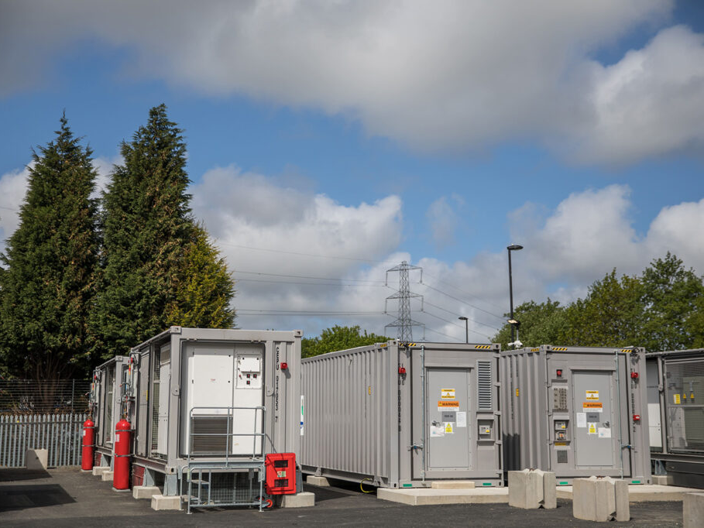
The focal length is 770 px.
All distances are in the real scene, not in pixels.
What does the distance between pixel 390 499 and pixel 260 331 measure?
414cm

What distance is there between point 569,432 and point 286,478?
6.34 m

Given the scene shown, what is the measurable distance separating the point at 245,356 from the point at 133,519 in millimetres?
3401

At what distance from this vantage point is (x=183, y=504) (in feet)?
45.1

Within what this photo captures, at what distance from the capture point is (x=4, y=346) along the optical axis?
112 feet

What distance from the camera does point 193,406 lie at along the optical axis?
535 inches

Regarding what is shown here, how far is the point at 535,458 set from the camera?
16554mm

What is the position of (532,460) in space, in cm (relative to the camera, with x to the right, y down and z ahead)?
(390, 425, 1665)

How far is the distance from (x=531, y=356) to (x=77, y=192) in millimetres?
26705

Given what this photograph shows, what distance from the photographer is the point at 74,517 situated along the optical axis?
1239 cm

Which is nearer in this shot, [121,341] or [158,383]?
[158,383]

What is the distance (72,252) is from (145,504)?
23.7m

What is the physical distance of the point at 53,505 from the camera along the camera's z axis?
14244 mm

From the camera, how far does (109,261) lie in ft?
115

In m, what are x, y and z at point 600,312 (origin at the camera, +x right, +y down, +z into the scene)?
(14.30, 2.79, 44.30)

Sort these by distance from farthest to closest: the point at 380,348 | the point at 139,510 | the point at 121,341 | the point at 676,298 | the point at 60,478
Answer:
the point at 676,298 → the point at 121,341 → the point at 60,478 → the point at 380,348 → the point at 139,510

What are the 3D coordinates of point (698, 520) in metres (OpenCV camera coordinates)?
(4.46, 3.30, 9.91)

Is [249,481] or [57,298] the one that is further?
[57,298]

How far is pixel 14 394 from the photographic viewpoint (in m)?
32.7

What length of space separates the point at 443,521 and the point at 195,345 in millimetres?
5248

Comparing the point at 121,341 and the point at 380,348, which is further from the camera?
the point at 121,341

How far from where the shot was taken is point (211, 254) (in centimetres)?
4127

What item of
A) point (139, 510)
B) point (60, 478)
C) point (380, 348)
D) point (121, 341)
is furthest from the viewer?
point (121, 341)
